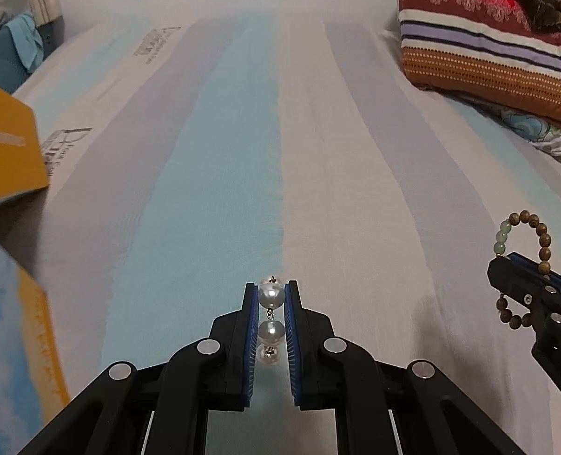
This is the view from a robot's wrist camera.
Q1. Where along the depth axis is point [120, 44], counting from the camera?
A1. Roughly 65.9 cm.

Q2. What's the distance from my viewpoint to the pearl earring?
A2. Roughly 12.0 cm.

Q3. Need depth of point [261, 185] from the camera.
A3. Roughly 32.7 cm.

